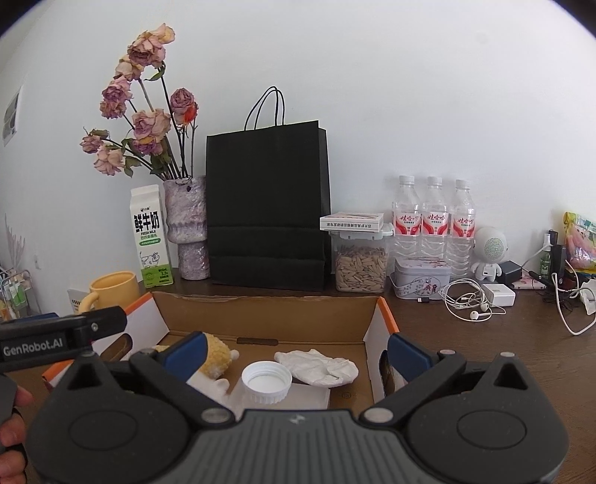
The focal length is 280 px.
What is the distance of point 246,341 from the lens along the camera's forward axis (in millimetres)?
368

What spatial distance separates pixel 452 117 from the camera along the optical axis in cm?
47.5

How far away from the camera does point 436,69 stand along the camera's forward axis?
17.50 inches

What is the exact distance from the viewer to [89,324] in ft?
0.415

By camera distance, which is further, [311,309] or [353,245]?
[353,245]

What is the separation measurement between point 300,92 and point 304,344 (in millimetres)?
533

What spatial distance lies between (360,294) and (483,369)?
1.487ft

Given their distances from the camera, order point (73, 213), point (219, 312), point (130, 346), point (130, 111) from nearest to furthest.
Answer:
1. point (130, 346)
2. point (219, 312)
3. point (130, 111)
4. point (73, 213)

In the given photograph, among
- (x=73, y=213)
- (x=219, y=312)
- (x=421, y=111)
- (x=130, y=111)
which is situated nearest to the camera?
(x=219, y=312)

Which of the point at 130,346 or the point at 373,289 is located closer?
the point at 130,346

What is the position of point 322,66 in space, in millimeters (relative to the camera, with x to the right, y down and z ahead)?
(53, -461, 507)

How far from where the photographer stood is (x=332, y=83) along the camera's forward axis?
0.516 metres

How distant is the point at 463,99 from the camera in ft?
1.485

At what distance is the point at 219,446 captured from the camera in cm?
4.5

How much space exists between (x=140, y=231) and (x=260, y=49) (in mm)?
526

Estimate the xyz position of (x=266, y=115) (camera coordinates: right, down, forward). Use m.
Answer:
(-0.074, -0.354, 0.565)

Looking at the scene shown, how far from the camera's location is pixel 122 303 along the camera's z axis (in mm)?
399

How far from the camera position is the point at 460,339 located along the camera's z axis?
1.132 ft

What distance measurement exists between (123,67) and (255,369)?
0.631m

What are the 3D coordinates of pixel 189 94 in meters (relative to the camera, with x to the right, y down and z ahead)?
(-0.210, -0.337, 0.425)

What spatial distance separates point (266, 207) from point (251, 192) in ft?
0.144

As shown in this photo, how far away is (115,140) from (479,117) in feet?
3.406

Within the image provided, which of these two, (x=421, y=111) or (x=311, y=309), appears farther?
(x=421, y=111)
